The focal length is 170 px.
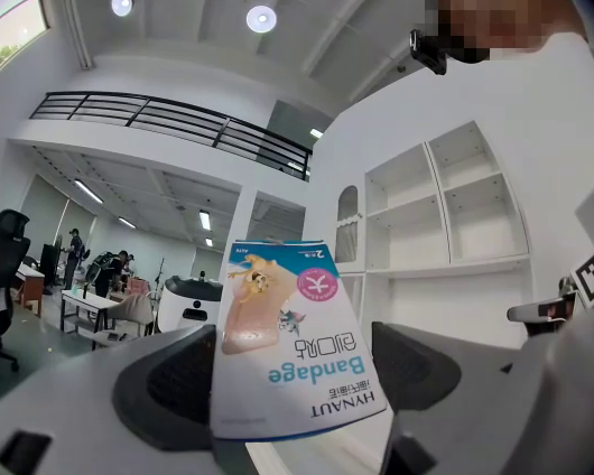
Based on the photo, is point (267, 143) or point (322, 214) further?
point (267, 143)

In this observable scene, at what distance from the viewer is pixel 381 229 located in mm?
972

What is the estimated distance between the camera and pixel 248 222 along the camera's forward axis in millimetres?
2058

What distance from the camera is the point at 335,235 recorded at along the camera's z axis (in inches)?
43.27

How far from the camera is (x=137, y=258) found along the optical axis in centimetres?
384.1

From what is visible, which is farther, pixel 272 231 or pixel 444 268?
pixel 272 231

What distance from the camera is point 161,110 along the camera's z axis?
74.08 inches

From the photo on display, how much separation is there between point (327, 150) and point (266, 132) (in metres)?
1.12

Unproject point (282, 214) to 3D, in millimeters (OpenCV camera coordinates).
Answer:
(-287, -477, 3456)

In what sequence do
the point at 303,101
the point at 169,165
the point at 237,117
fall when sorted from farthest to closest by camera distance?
1. the point at 303,101
2. the point at 237,117
3. the point at 169,165

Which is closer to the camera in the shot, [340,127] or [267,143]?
[340,127]

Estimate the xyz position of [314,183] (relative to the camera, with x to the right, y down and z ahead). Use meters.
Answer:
(0.257, -0.800, 2.419)

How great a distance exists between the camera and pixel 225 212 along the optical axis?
10.680 ft

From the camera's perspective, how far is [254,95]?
2.89 m

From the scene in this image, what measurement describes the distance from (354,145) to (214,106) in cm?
258.3

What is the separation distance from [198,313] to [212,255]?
4305mm

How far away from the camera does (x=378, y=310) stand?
2.716 ft

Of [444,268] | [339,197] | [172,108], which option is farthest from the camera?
[172,108]

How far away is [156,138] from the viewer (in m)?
1.64

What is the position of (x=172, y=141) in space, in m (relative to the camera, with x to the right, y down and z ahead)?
(-1.615, -1.273, 1.733)

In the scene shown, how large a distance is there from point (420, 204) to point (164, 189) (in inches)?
138.60

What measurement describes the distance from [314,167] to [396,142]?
1.51 metres

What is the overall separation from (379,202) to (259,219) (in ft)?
8.52
